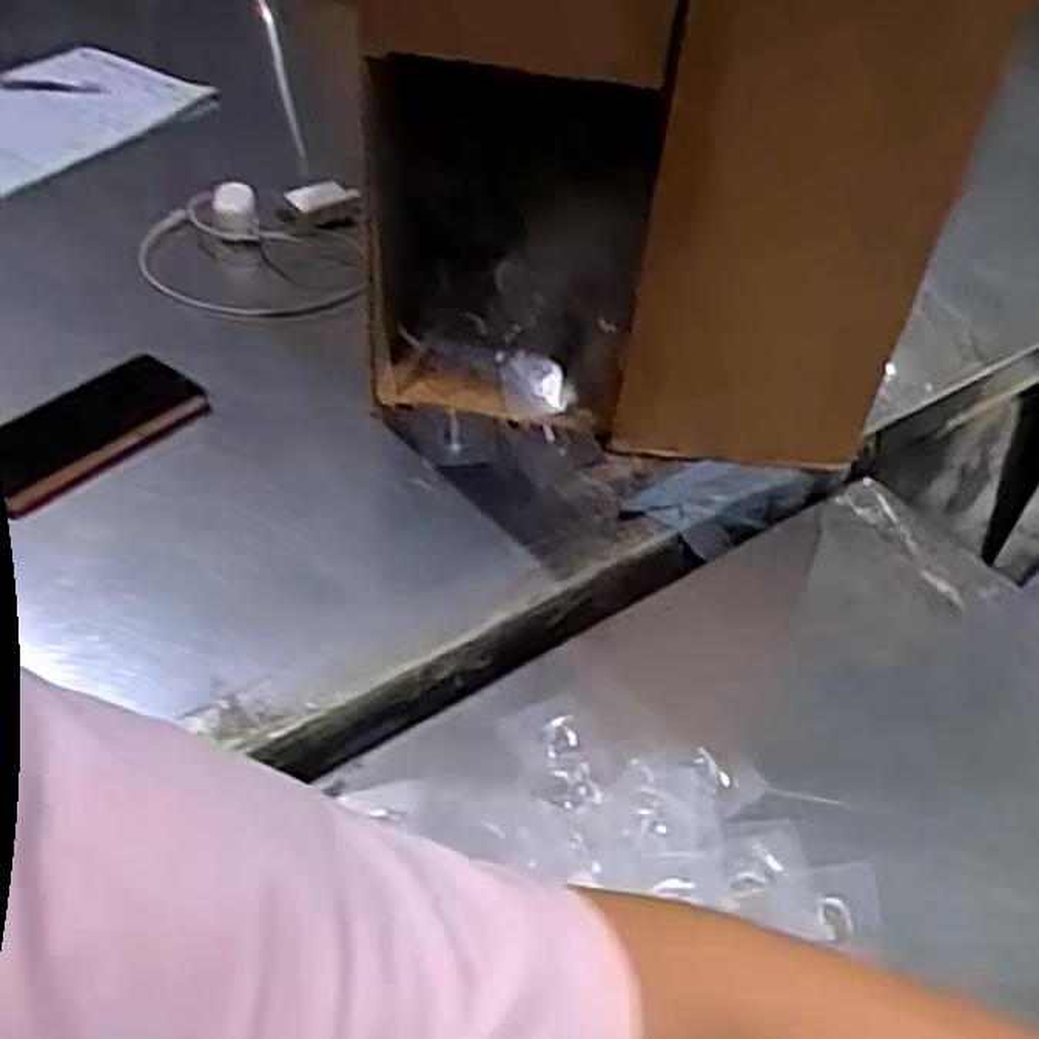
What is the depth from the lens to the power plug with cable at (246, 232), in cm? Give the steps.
Edges: (150, 284), (364, 286)
True span across the view: about 19.0 cm
Apparent span = sqrt((364 - 150)^2 + (286 - 284)^2) = 214 px
Focal length: about 1070 px
Depth = focal length * true span / apparent span = 1070 * 19.0 / 214 = 95.0 cm
